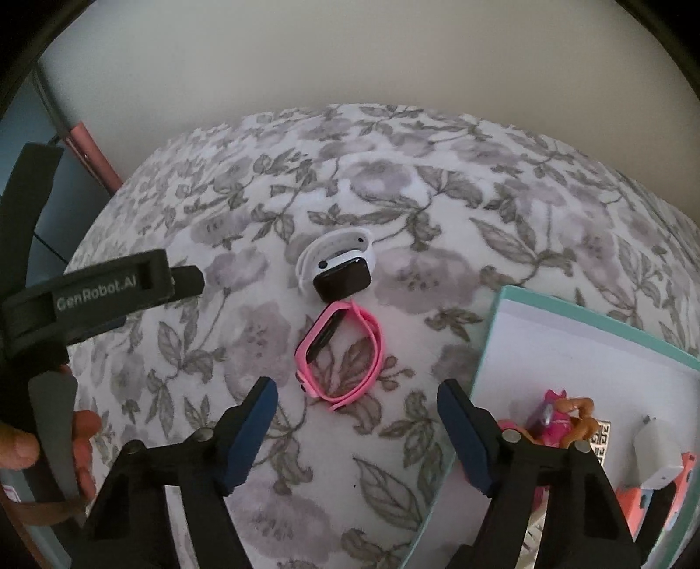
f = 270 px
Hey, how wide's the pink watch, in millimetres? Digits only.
48
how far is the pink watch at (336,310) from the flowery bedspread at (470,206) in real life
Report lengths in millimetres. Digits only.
144
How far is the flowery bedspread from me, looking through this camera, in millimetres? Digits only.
200
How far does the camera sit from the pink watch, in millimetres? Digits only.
161
